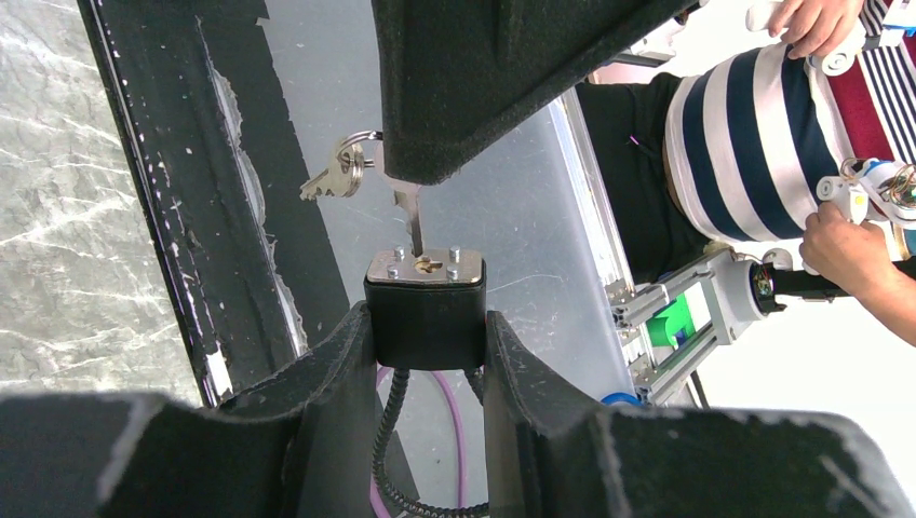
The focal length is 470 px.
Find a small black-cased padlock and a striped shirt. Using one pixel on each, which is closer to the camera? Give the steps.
Small black-cased padlock: at (428, 288), depth ≈ 12.1 cm
Striped shirt: at (771, 121), depth ≈ 77.5 cm
Comparison: 12.1 < 77.5
Closer to the camera: small black-cased padlock
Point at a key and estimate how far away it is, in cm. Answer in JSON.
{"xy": [348, 169], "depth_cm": 11.2}
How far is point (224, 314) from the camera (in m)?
0.340
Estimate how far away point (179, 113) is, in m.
0.345
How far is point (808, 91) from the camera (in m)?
0.750
